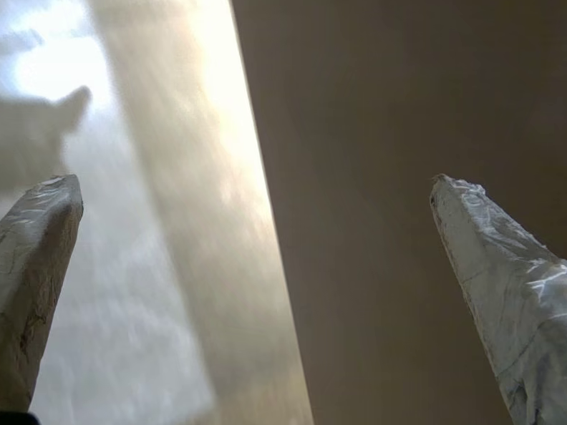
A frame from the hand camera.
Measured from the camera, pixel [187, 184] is 50.4 centimetres away.
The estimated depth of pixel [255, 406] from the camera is 63.2 centimetres.
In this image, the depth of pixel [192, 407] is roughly 59.7 centimetres.
